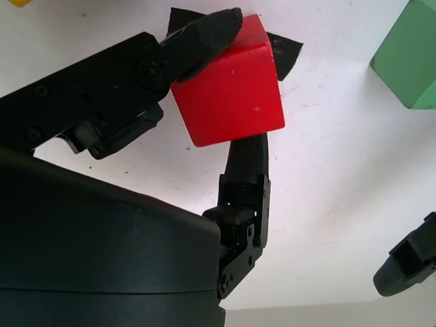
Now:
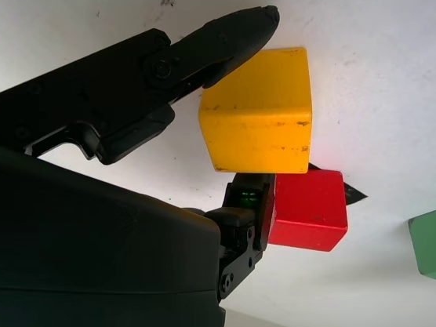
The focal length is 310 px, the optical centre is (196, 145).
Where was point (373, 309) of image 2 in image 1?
[403, 230]
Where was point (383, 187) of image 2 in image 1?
[312, 17]
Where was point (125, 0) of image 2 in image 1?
out of view
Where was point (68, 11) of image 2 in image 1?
out of view
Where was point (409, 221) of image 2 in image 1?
[371, 63]
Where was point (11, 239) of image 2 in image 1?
on the gripper
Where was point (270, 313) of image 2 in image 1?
[306, 290]
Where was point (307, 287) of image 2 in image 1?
[320, 233]
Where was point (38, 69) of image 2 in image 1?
out of view
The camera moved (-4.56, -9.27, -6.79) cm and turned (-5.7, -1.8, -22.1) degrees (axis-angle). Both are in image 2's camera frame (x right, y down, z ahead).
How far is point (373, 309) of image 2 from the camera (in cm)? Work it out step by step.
Match in image 1: (403, 230)
Lens distortion: small
Without the rotation = (403, 230) rotated by (5.7, 1.8, 22.1) degrees = (369, 271)
Shift in y = 271 − 309 = -38 px
Pixels from centre = 271 − 145 = 126 px
Depth = (focal length × move down − pixels from centre × move ahead) / shift = (310 × (-9.27) − 126 × (-6.79)) / (-38) = (-2873.7 − (-855.54)) / (-38) = -2018.16 / (-38) = 53.1 cm
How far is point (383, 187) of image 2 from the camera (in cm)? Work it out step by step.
Match in image 1: (312, 17)
Lens distortion: small
Without the rotation = (312, 17) rotated by (5.7, 1.8, 22.1) degrees = (376, 37)
Shift in y = 37 − 187 = -150 px
Pixels from centre = 37 − 145 = -108 px
Depth = (focal length × move down − pixels from centre × move ahead) / shift = (310 × (-9.27) − (-108) × (-6.79)) / (-150) = (-2873.7 − 733.32) / (-150) = -3607.02 / (-150) = 24.0 cm
